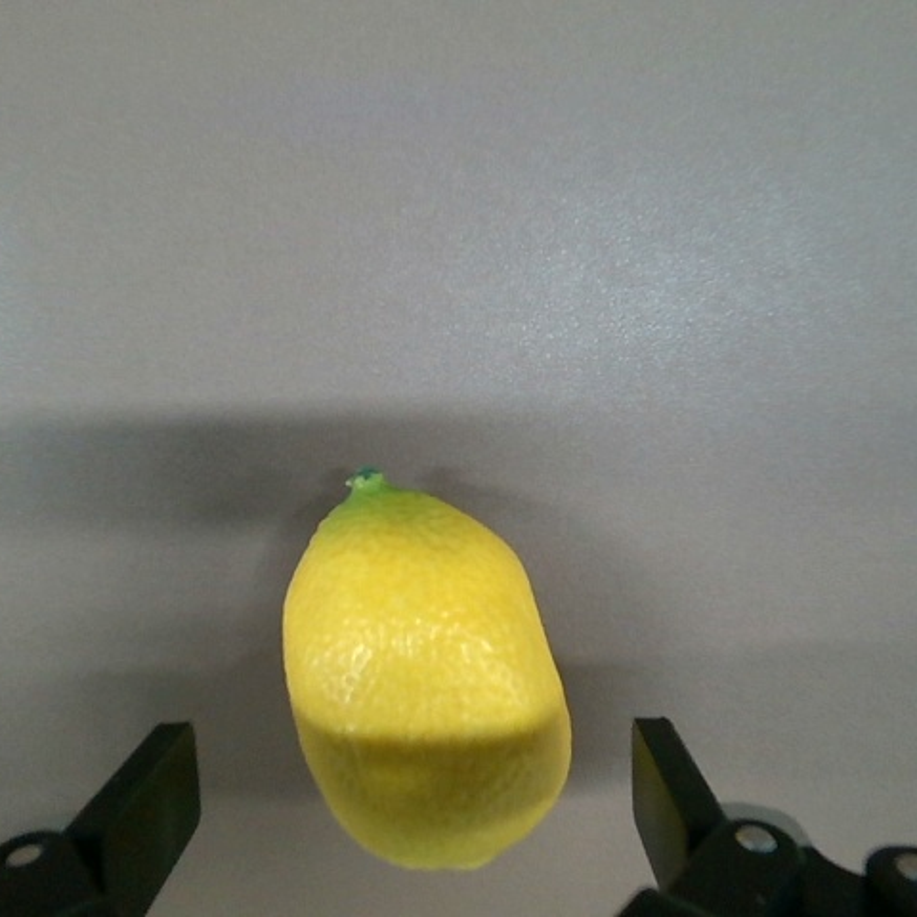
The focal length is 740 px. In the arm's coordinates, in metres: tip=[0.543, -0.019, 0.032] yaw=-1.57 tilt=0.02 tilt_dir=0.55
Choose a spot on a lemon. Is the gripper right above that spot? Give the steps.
Lemon: at (428, 705)
Spot straight below the gripper: (416, 730)
Offset right in the picture: about 0.003 m
Offset up in the picture: about 0.014 m
Picture right, in the arm's axes = (cos(yaw), sin(yaw)) = (cos(-1.57), sin(-1.57)) = (0.001, -1.000)
Picture up, in the arm's axes = (-sin(yaw), cos(yaw)) = (1.000, 0.001)
Move = offset right * picture right + offset up * picture up = 0.003 * (0.001, -1.000) + 0.014 * (1.000, 0.001) = (0.014, -0.003) m
New position = tip + move = (0.543, -0.019) + (0.014, -0.003) = (0.557, -0.022) m
Distance to move = sqrt(0.014^2 + (-0.003)^2) = 0.014 m
Lined up (within 0.02 m)? 0.014 < 0.02, so yes
